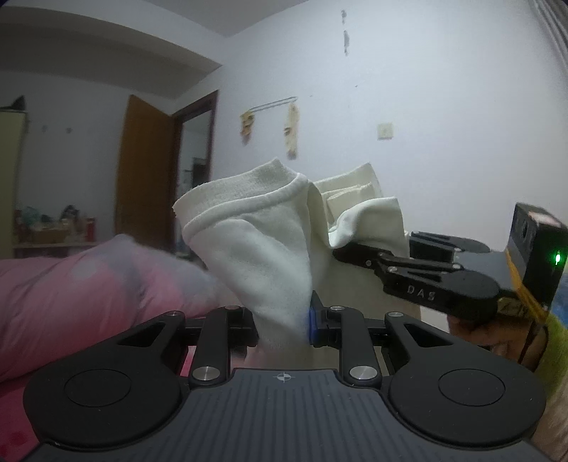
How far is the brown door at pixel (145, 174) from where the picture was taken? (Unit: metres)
approximately 2.17 m
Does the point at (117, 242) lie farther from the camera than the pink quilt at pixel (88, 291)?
yes
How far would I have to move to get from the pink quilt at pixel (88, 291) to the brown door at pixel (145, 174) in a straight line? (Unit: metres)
approximately 1.93 m
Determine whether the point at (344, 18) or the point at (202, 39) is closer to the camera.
the point at (344, 18)
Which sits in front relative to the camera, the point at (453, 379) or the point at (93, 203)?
the point at (453, 379)
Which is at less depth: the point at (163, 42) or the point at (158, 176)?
the point at (163, 42)
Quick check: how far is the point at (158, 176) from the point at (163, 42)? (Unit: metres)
approximately 1.29 m
